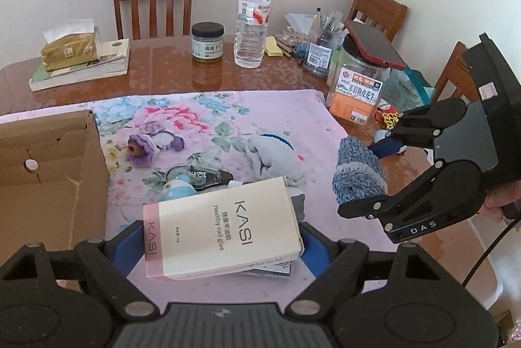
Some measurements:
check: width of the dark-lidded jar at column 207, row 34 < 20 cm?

Yes

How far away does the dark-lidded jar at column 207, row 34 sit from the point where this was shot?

55.7 cm from the camera.

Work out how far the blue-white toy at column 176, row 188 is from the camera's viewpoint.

Roughly 30.2 cm.

